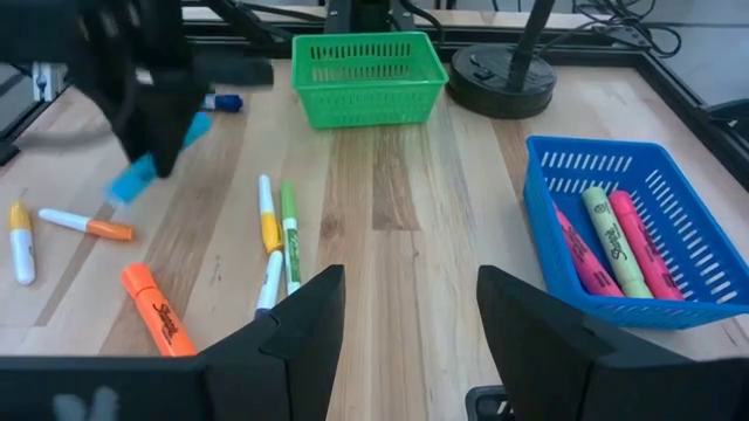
Q: Find the offset of the all-orange marker from the fingertip point, expressed in the gripper frame.
Options: left: 15.4 cm, then up: 9.1 cm, then forward: 11.3 cm | right: 15.4 cm, then up: 9.1 cm, then forward: 11.3 cm | left: 15.4 cm, then down: 9.1 cm, then forward: 11.3 cm | right: 15.4 cm, then down: 9.1 cm, then forward: 11.3 cm
A: left: 15.4 cm, then down: 9.1 cm, then forward: 11.3 cm
